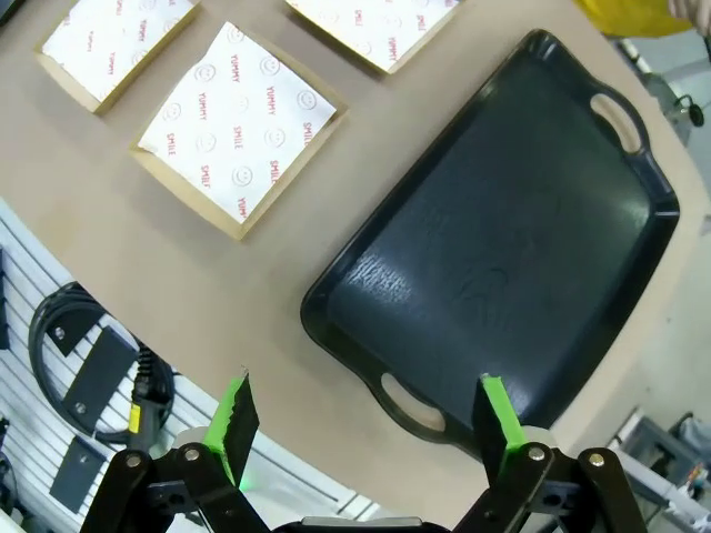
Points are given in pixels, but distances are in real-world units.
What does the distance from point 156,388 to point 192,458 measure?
0.44m

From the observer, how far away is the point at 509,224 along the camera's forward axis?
366mm

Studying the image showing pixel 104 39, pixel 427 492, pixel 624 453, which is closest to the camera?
pixel 104 39

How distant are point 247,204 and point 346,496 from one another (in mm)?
429

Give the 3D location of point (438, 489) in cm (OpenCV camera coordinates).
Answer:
(8.9, 23.2, 39.1)

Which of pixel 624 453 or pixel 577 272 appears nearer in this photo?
pixel 577 272

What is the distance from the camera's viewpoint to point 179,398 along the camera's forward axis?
474 millimetres

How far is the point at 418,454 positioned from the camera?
383 millimetres

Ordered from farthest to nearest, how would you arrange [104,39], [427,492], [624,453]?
[624,453], [427,492], [104,39]

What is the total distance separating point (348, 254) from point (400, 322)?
0.261 feet

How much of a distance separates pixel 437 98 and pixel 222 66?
19.7 centimetres

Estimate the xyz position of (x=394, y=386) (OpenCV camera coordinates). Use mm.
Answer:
(35, 103, 363)

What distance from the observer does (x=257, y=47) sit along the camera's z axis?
0.30 m

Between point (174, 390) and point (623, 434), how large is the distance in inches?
76.80

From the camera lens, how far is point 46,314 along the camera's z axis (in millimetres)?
430

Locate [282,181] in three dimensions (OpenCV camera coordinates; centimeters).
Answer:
(-6.3, -8.0, 33.3)

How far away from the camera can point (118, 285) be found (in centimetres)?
32.4

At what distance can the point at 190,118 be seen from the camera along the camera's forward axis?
12.48 inches

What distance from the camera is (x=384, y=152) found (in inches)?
13.72

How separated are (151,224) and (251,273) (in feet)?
0.33

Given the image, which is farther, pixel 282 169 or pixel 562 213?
pixel 562 213

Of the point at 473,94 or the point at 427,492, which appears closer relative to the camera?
the point at 473,94

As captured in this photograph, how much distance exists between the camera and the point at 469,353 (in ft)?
1.22
